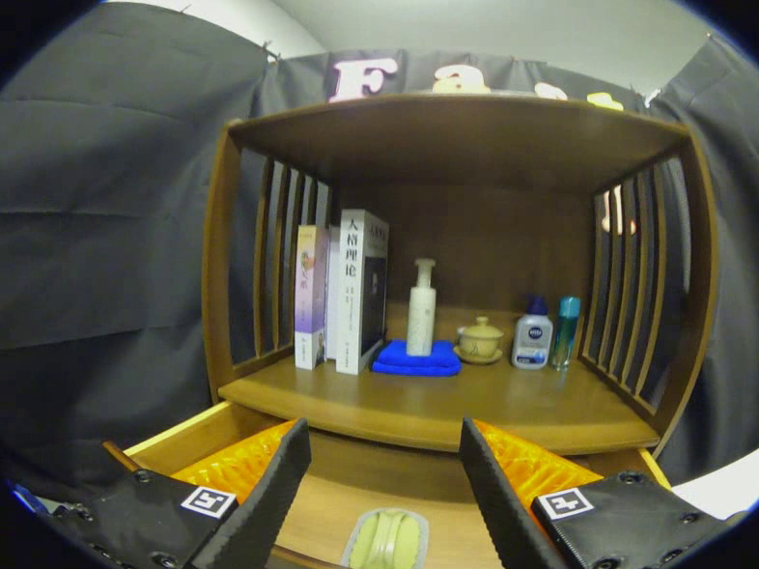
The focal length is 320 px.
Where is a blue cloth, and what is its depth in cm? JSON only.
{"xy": [439, 364], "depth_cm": 45.8}
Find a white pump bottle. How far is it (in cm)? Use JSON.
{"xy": [422, 301], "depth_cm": 50.8}
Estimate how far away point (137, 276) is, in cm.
66.9
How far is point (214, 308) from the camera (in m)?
0.339
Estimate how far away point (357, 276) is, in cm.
43.4
